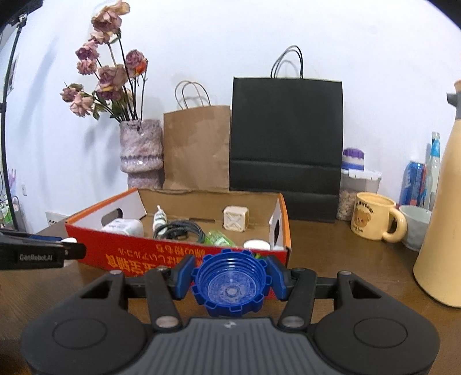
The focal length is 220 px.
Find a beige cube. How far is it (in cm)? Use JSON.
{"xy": [236, 216], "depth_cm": 40.1}
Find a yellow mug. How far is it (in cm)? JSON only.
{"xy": [373, 214], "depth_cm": 35.1}
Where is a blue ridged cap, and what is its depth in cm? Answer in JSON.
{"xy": [232, 281], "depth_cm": 12.4}
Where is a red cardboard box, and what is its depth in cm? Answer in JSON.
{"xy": [133, 255], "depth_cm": 24.2}
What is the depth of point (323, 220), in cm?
45.4
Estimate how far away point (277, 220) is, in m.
0.35
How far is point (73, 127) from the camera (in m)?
0.71
